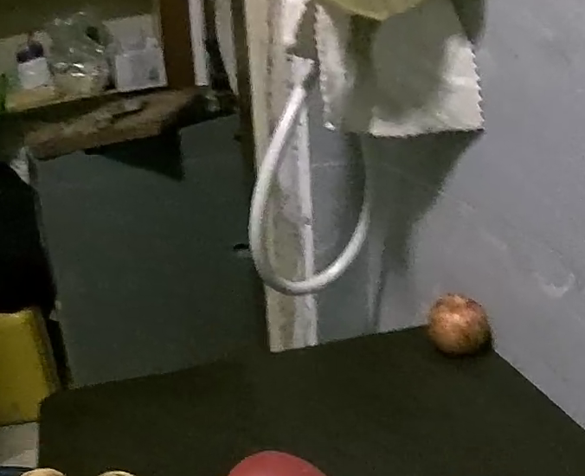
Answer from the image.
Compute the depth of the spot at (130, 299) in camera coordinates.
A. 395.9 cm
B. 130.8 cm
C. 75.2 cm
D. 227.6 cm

B.

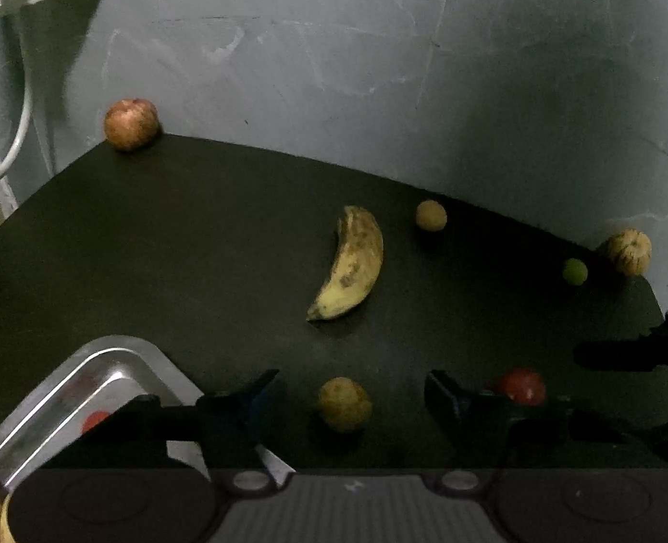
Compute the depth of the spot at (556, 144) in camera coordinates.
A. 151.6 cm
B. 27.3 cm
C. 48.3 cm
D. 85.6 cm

B.

